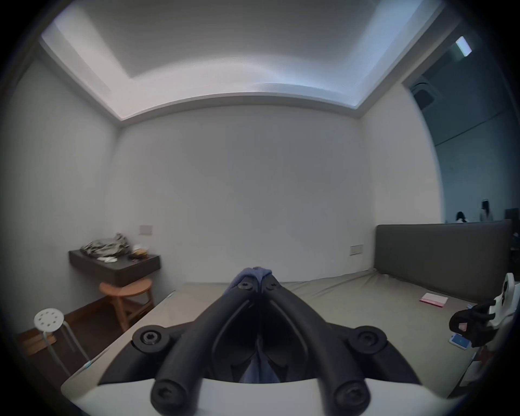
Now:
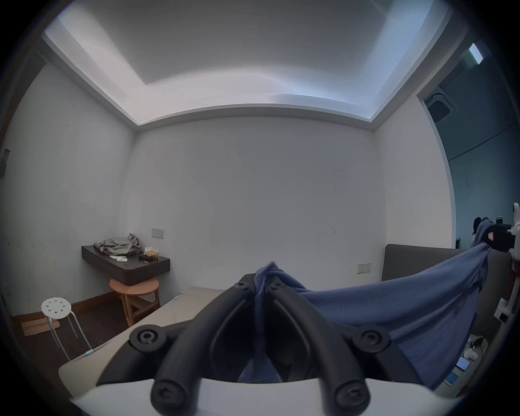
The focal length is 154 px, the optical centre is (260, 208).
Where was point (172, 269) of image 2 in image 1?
[163, 267]
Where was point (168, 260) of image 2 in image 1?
[158, 257]
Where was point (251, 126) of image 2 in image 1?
[238, 115]
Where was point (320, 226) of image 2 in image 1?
[312, 210]
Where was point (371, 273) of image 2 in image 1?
[363, 254]
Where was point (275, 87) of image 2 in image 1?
[261, 76]
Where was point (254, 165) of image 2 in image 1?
[242, 153]
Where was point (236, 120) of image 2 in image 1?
[222, 110]
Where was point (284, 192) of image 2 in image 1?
[274, 178]
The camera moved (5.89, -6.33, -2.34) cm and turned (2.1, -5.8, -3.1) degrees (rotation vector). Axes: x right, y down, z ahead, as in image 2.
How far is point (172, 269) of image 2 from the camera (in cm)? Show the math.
Match in image 1: (163, 267)
Lens distortion: too large to triangulate
Depth by eye ≈ 136.5 cm
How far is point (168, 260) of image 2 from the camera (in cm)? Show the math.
Match in image 1: (158, 257)
Lens distortion: too large to triangulate
Depth by eye ≈ 135.6 cm
